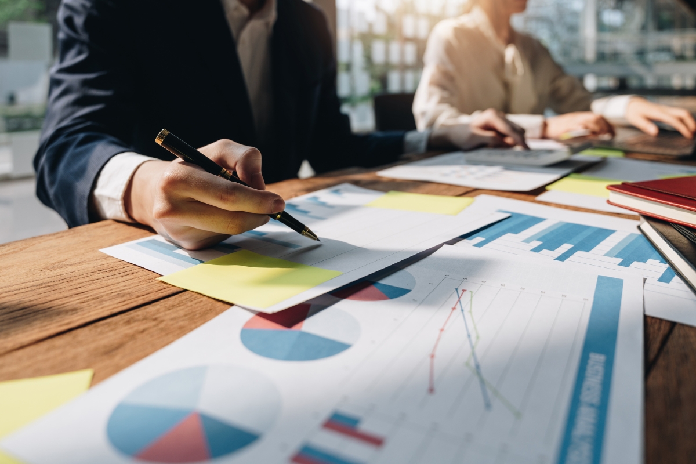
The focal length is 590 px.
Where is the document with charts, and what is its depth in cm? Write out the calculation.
Pixel: (338, 234)
Opposite edges: (101, 250), (505, 214)
Size in pixels = √((505 − 101)² + (250 − 214)²) = 406 px
Real size ≈ 28.5 cm
Depth = focal length × real size / size in pixels = 590 × 28.5 / 406 = 41.4 cm
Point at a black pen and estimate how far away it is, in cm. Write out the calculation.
Pixel: (223, 173)
Opposite edges: (157, 134), (319, 240)
Size in pixels = √((319 − 157)² + (240 − 134)²) = 194 px
Real size ≈ 12.4 cm
Depth = focal length × real size / size in pixels = 590 × 12.4 / 194 = 37.7 cm
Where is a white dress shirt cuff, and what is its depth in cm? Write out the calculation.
Pixel: (115, 185)
Opposite edges: (102, 218), (129, 152)
Size in pixels = √((129 − 102)² + (218 − 152)²) = 71 px
Real size ≈ 5.6 cm
Depth = focal length × real size / size in pixels = 590 × 5.6 / 71 = 46.5 cm
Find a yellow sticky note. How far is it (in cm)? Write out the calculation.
Pixel: (250, 279)
Opposite edges: (159, 279), (340, 273)
Size in pixels = √((340 − 159)² + (279 − 273)²) = 181 px
Real size ≈ 10.6 cm
Depth = focal length × real size / size in pixels = 590 × 10.6 / 181 = 34.6 cm
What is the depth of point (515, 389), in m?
0.253
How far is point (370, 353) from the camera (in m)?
0.276
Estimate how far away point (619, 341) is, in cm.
28.4
